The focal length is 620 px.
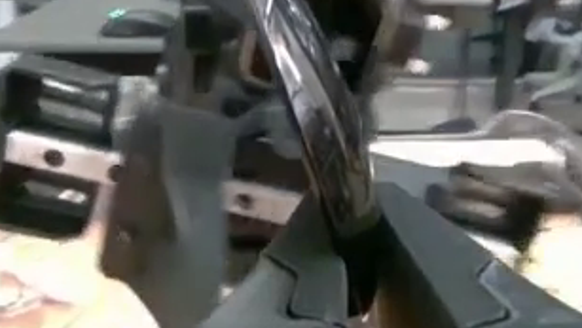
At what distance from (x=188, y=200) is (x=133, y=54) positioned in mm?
807

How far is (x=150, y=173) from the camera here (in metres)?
0.18

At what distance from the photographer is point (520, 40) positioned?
2.72 metres

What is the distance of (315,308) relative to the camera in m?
0.06

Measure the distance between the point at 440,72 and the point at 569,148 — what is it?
2944mm

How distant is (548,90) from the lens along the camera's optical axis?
10.940ft

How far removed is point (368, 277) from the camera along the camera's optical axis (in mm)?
92

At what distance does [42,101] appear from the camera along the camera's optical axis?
204 millimetres

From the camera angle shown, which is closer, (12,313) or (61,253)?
(12,313)

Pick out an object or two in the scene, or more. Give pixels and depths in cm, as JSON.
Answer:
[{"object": "black shaft", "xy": [336, 203], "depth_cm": 8.8}]

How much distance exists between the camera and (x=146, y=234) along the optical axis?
7.32 inches

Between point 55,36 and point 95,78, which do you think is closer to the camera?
point 95,78

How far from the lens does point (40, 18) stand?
1070mm

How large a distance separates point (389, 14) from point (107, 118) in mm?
100

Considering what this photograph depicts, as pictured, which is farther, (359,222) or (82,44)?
(82,44)

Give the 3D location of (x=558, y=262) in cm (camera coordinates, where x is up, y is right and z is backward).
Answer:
(-8.0, 22.0, -50.6)

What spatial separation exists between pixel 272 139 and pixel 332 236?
0.406ft

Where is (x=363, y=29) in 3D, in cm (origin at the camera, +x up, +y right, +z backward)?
(4.6, 2.4, -20.3)
